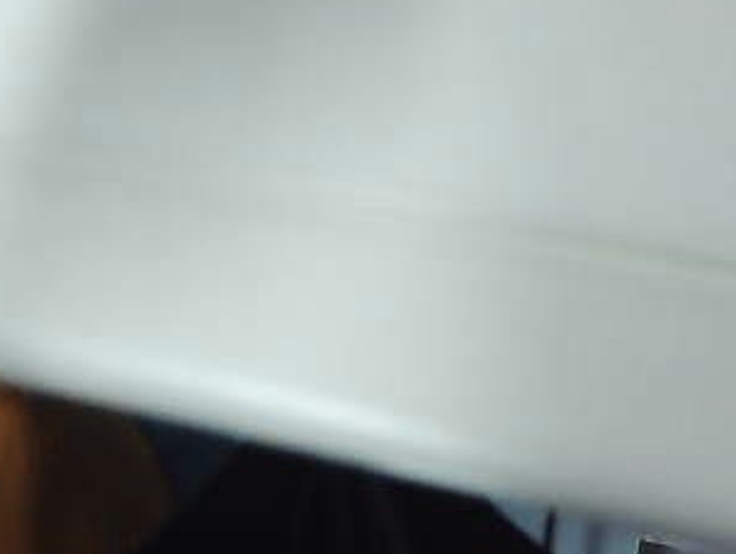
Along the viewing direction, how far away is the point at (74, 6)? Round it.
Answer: 6 cm.
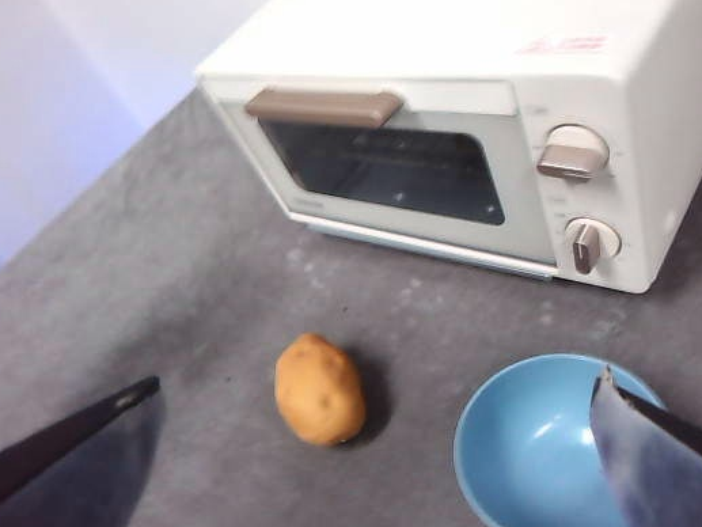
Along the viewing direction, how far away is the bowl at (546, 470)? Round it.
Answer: 38 cm.
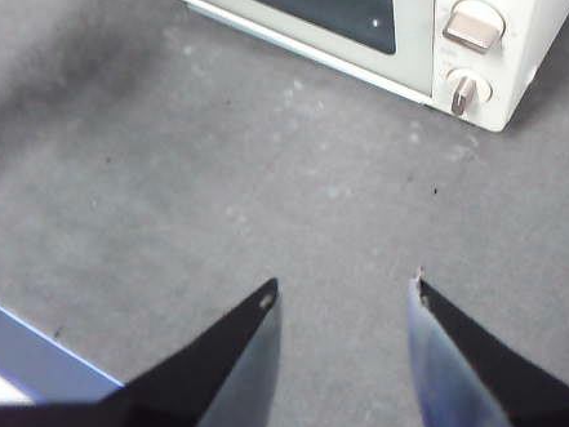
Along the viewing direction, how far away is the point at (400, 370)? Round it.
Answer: 44 cm.
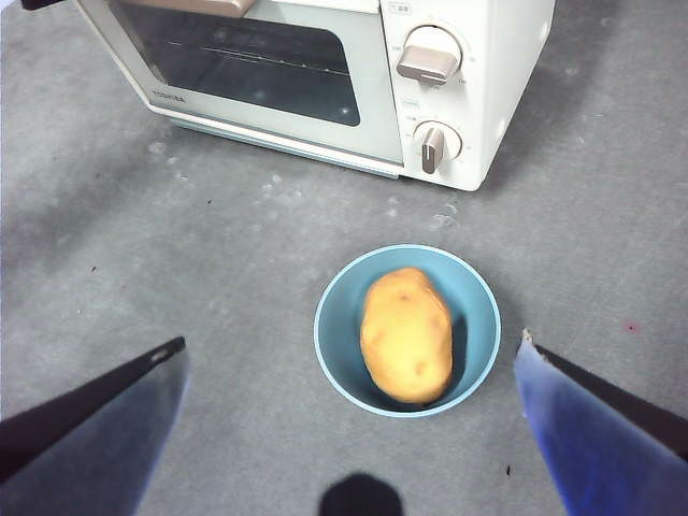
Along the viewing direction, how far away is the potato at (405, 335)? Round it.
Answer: 31 cm.
